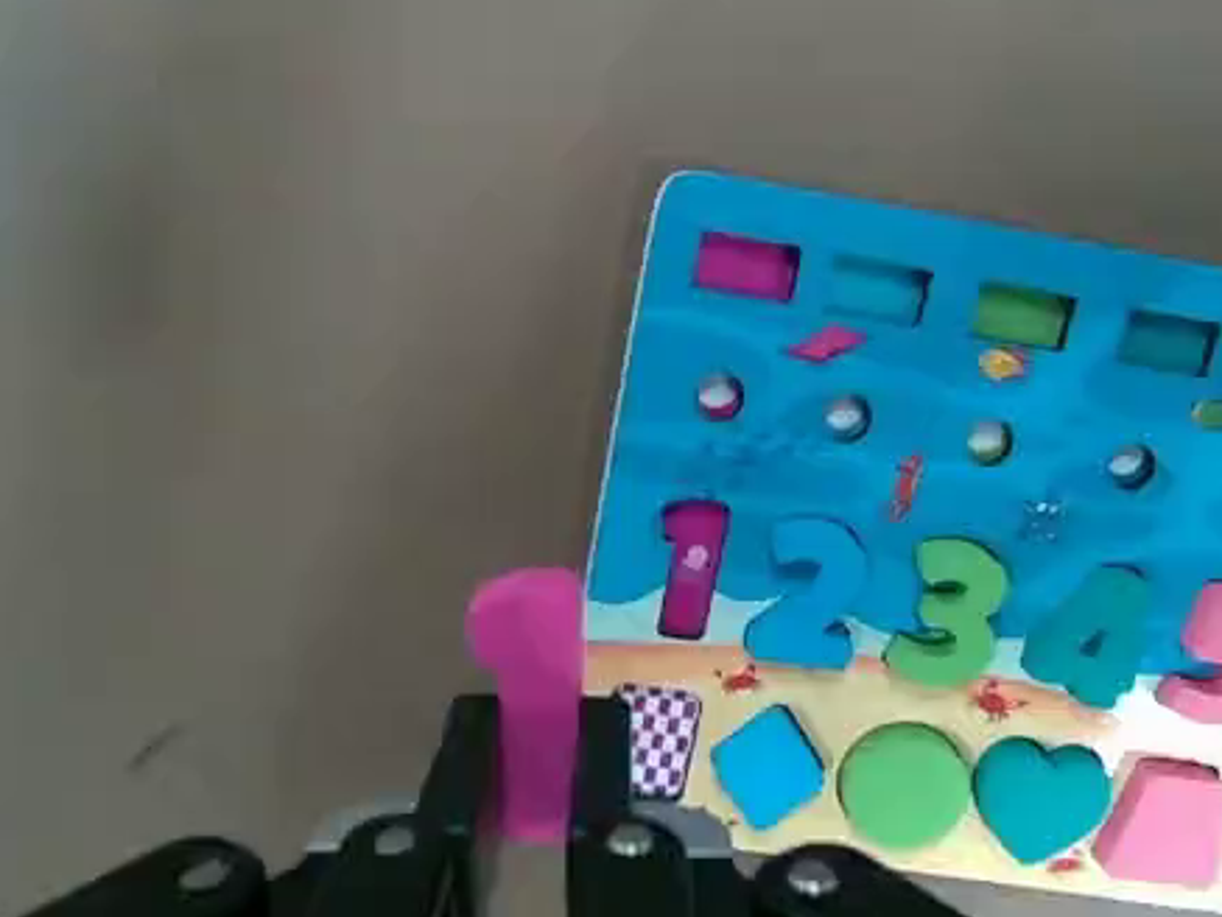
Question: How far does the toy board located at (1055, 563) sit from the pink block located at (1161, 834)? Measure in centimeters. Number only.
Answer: 8.4

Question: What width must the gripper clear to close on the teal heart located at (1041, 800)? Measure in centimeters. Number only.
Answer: 3.4

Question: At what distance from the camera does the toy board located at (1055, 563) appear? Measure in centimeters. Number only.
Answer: 27.6

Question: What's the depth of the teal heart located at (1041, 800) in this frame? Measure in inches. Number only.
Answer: 11.3

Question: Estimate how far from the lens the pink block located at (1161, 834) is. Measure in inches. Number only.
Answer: 11.4

